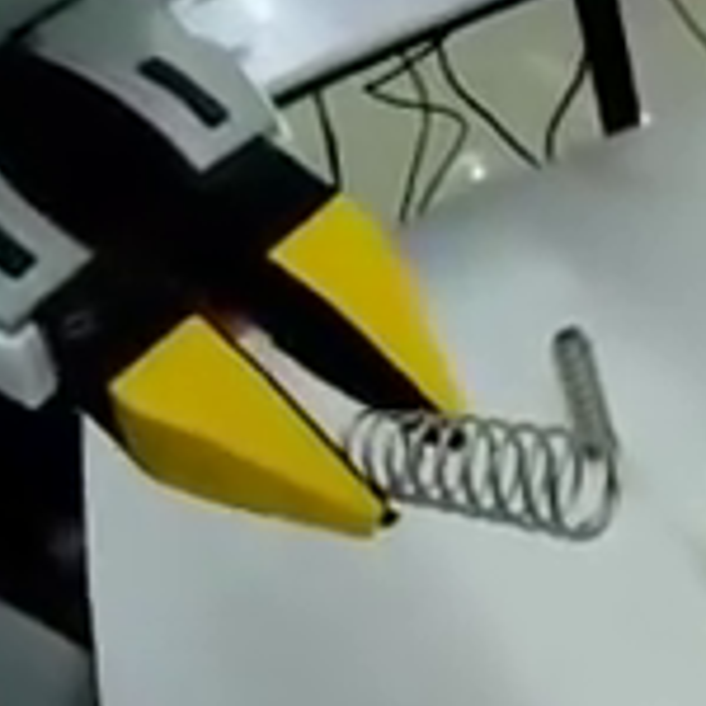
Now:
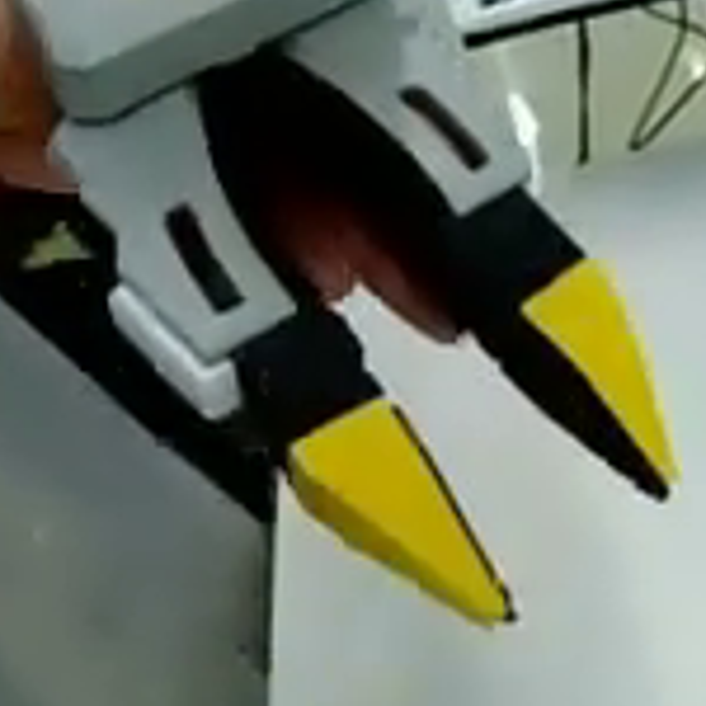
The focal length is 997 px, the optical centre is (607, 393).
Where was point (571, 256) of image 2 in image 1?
moved
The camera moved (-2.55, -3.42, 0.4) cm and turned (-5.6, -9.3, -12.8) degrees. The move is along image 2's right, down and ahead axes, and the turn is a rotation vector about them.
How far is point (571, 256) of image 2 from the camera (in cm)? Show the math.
Match in image 1: it moved, so can't triangulate
Depth ≈ 20.3 cm
